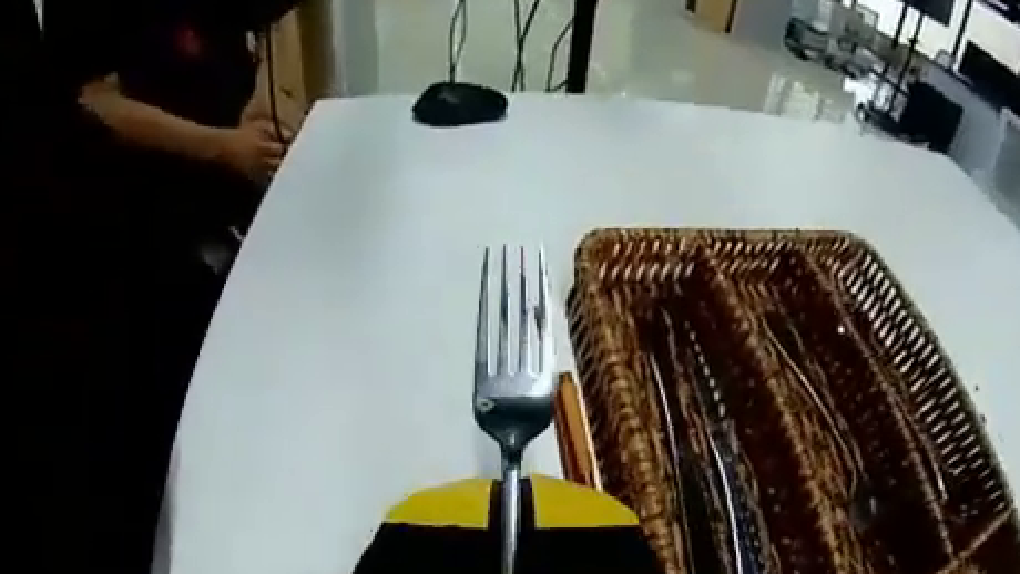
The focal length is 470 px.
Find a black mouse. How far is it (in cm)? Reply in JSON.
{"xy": [451, 105], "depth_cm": 47.1}
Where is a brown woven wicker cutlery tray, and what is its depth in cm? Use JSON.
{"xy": [792, 439], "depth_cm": 18.6}
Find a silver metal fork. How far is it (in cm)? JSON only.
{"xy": [515, 366], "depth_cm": 14.7}
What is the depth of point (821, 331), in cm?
26.4
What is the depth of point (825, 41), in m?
3.964
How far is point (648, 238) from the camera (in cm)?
28.5
